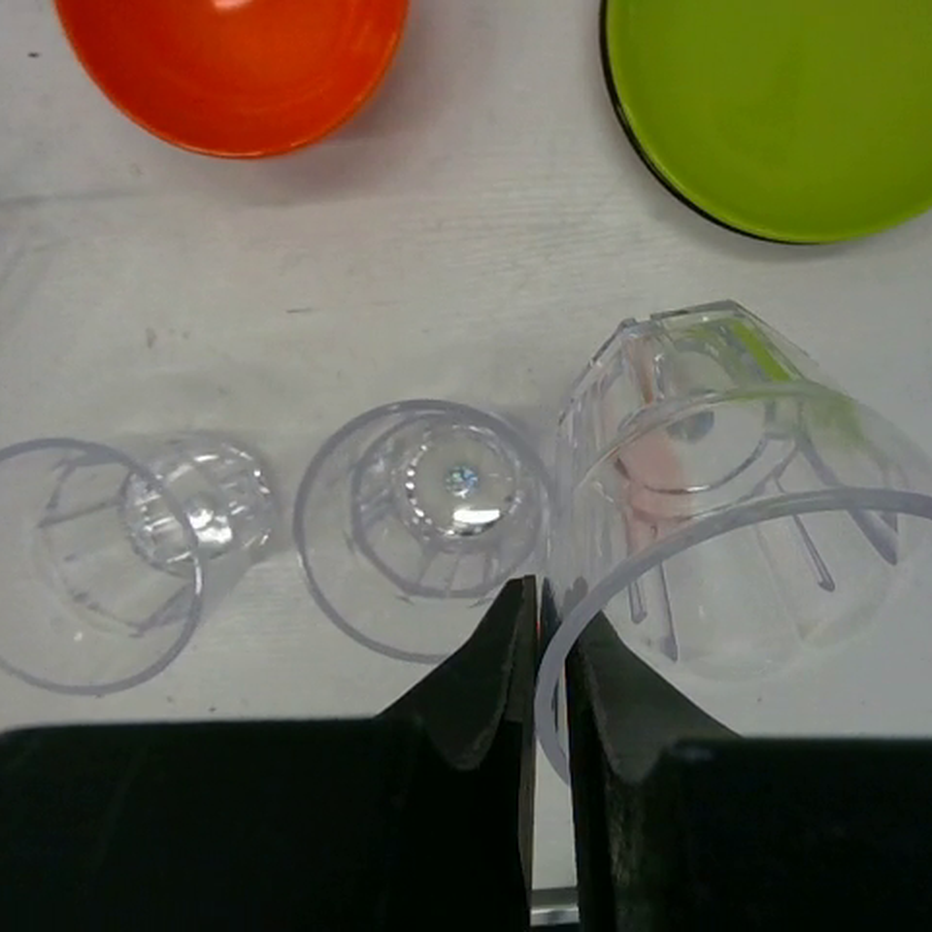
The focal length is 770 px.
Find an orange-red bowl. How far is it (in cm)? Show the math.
Location: (235, 78)
Edge pixels: (94, 78), (381, 78)
Span in the image = 381 - 94 = 287 px
Physical span ≈ 9.1 cm
Distance = focal length · physical span / span in the image = 770 · 9.1 / 287 = 24.4 cm
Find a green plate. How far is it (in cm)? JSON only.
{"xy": [804, 121], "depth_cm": 28.4}
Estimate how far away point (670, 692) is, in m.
0.090
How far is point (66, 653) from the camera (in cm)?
33.3
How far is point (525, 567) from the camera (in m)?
0.328
